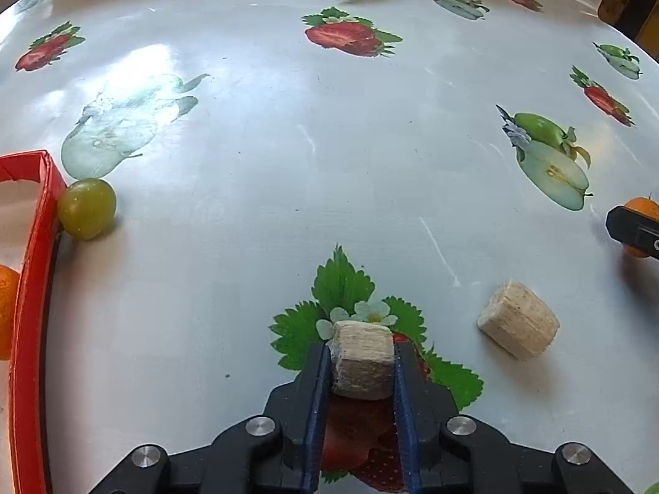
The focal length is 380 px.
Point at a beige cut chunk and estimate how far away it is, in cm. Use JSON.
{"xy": [361, 358], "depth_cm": 10.9}
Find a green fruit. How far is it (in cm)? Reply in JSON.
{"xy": [87, 217], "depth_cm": 12.7}
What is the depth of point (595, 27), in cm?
45.2
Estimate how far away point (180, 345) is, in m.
0.12
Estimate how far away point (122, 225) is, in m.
0.14
